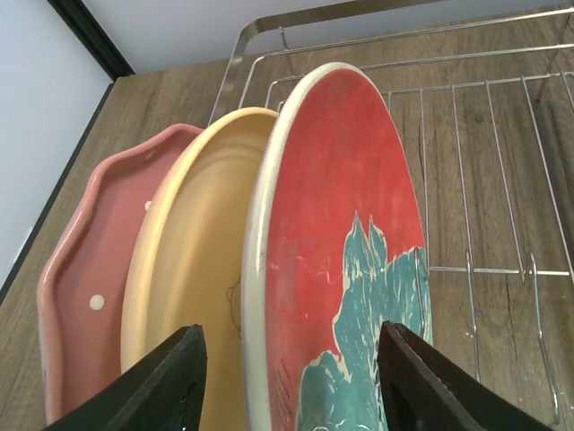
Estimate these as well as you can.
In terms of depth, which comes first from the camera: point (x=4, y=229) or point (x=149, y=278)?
point (x=149, y=278)
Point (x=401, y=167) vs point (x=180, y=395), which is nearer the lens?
point (x=180, y=395)
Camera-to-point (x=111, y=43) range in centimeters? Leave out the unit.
57.8
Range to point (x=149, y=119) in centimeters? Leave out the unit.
48.5
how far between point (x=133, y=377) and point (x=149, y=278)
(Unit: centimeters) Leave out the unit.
4.4
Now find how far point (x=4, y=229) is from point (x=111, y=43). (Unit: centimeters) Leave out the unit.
34.2
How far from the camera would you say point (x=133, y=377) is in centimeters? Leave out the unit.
6.5
